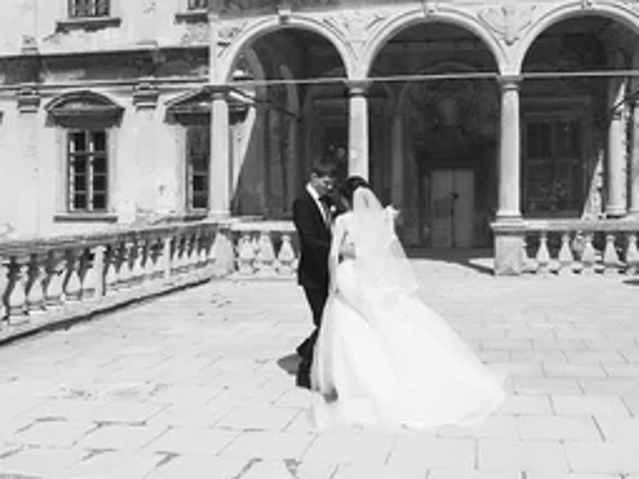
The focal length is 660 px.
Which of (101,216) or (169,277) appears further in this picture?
(101,216)

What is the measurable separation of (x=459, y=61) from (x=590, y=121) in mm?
3831

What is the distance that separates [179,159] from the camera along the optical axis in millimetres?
18371

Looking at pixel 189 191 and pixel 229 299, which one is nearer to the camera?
pixel 229 299

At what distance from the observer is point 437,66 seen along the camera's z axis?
16.8 meters

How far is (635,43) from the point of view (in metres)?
14.0

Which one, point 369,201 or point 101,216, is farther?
point 101,216

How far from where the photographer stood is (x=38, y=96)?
19.2m

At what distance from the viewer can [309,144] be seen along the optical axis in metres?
18.0

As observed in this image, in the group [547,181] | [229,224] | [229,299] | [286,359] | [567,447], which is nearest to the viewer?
[567,447]

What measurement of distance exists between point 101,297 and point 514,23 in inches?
343

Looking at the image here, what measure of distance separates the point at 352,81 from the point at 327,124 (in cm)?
538

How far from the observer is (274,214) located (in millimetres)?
17380

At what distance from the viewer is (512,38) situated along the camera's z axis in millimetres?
12146

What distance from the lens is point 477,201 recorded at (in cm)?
1836

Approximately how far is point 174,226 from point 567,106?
11.1m

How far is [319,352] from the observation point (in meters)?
5.17

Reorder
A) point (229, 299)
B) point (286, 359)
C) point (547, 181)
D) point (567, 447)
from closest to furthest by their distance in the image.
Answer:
1. point (567, 447)
2. point (286, 359)
3. point (229, 299)
4. point (547, 181)

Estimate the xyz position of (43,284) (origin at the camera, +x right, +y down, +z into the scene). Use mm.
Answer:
(-3416, 533, 8541)

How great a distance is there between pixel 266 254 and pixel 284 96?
5.44 meters

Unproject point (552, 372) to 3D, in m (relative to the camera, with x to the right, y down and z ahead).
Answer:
(2.07, 1.16, 5.87)

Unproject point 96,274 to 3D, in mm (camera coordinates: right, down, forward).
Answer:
(-3081, 457, 9483)

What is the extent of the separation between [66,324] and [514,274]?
303 inches
